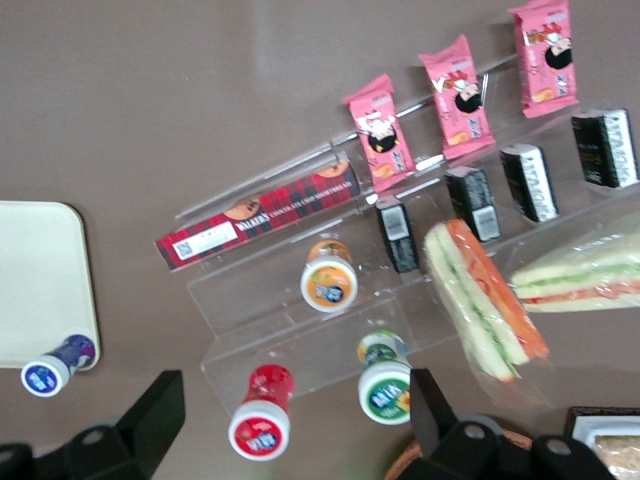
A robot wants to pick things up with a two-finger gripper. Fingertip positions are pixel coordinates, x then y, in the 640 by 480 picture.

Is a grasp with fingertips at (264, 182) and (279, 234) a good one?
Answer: Yes

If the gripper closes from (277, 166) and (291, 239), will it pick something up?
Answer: No

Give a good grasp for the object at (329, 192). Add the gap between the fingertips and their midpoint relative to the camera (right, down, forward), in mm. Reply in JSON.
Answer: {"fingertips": [[248, 187], [271, 238]], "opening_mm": 65, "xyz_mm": [-75, -32, 451]}

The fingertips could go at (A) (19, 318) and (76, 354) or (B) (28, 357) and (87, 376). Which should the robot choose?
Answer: B

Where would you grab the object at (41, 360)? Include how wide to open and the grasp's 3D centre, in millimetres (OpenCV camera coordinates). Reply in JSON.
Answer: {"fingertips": [[38, 347], [77, 384]], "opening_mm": 75, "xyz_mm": [-383, 181, 548]}

